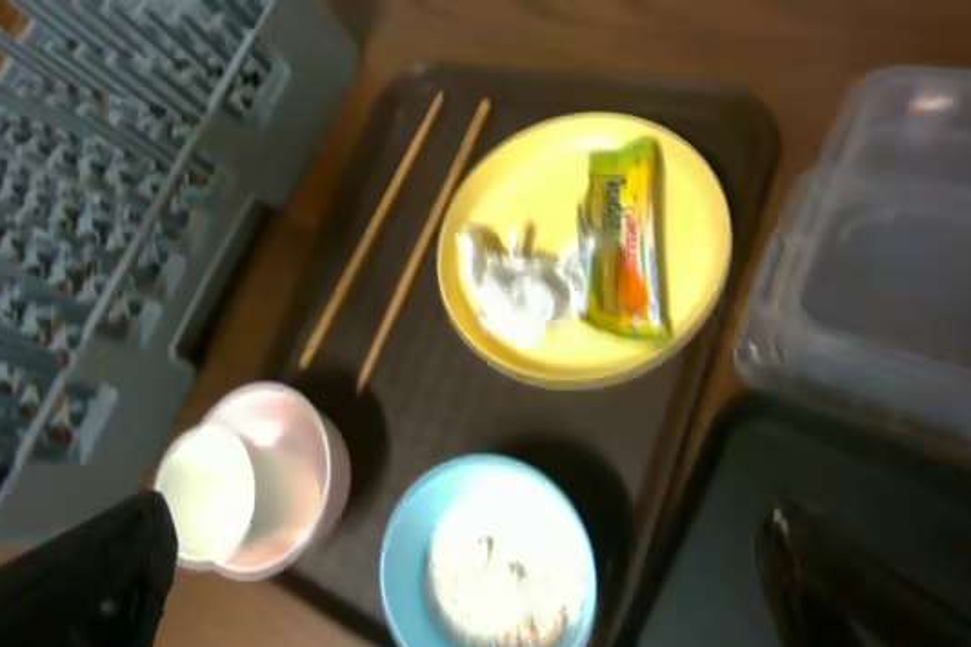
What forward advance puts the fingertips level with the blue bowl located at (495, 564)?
7.2 inches
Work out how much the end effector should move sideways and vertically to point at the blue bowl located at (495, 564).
0.9 inches to the right, 7.8 inches down
